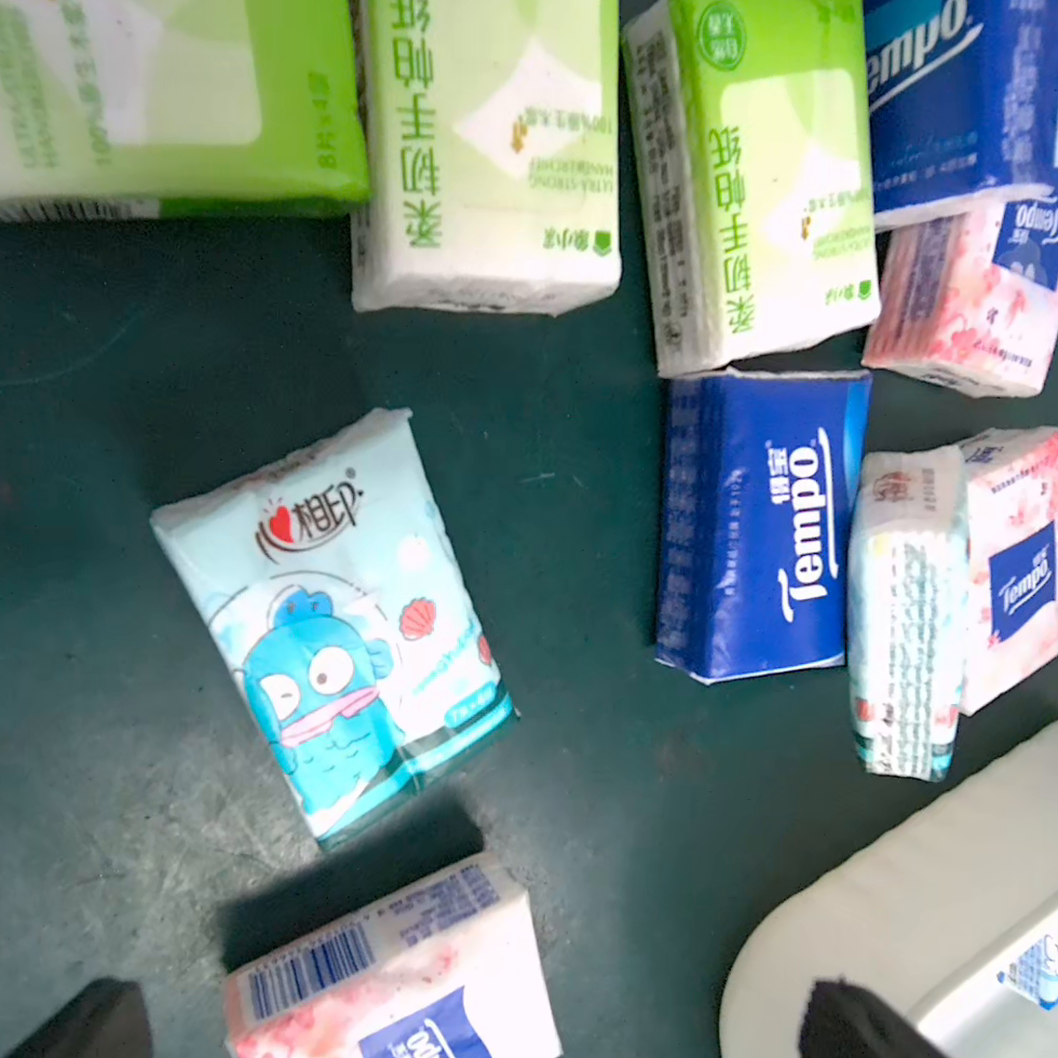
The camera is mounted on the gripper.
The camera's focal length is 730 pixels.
### If this image were projected onto a thin screen and watched from behind the screen, would the teal packet @ [312, 554] appear to the right or left of the dark blue Tempo packet @ [765, 433]?
right

### If this photo were rotated a quarter turn clockwise, would the teal packet @ [312, 554] end up above or below the dark blue Tempo packet @ [765, 433]?
above

